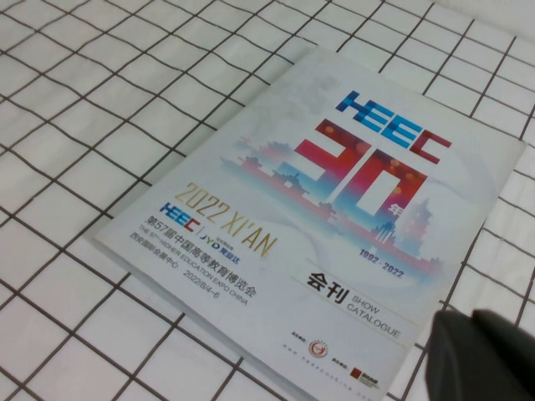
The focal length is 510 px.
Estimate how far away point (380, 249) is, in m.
0.365
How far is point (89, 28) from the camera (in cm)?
49.6
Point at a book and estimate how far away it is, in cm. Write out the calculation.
Position in the image: (318, 218)
Edges: (206, 141), (448, 291)
Span in the image = √((448 − 206)² + (291 − 141)²) = 285 px
Real span ≈ 21.7 cm
Depth = focal length × real span ÷ span in the image = 510 × 21.7 ÷ 285 = 38.8 cm
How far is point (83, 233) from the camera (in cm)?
36.3
